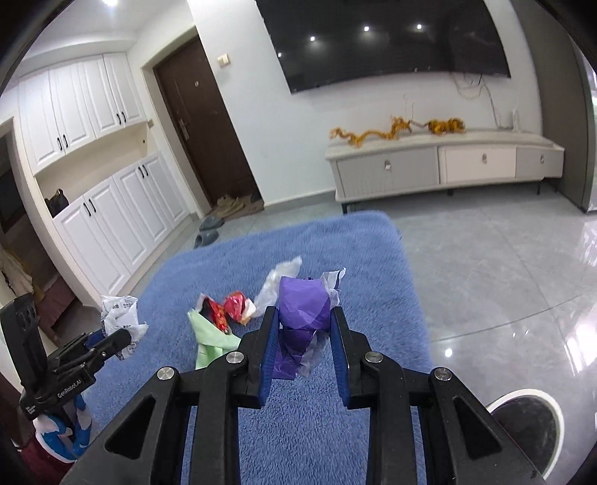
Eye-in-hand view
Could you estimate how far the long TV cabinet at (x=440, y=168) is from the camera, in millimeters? ~1073 millimeters.
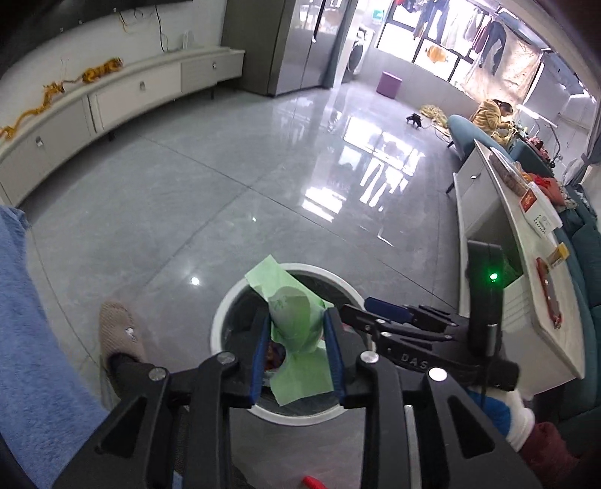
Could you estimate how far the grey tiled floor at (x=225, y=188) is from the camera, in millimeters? ~812 millimeters.
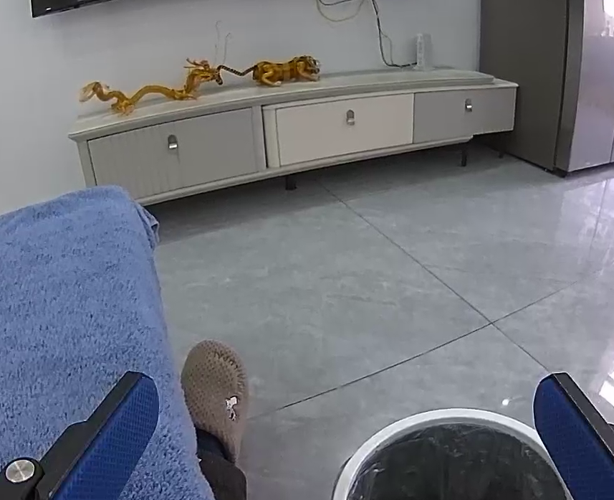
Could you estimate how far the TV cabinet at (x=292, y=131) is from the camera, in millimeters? ~1491 millimeters.
